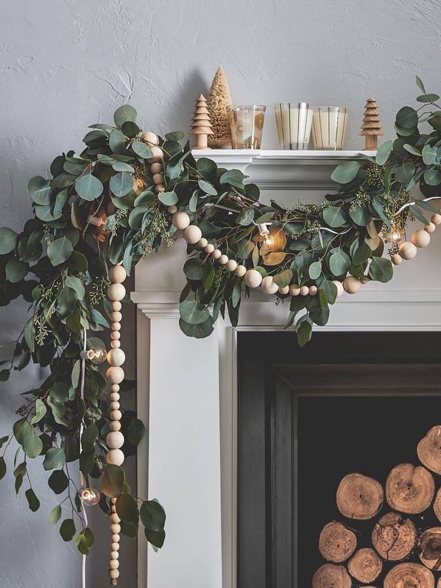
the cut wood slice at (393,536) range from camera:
225 centimetres
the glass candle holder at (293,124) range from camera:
208 centimetres
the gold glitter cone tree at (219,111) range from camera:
210 centimetres
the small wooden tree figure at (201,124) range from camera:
205 centimetres
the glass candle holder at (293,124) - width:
7 centimetres
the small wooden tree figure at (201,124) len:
11 centimetres
